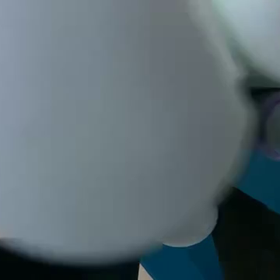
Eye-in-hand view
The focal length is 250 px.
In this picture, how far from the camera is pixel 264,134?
10.7 cm
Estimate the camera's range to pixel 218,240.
8.7 cm
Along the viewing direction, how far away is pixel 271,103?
10.6 cm
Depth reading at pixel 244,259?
6.8 cm
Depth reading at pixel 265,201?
20.9 cm
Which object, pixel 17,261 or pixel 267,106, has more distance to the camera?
Pixel 267,106
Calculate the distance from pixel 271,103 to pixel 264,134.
1.3 cm
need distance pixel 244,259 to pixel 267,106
6.8 cm
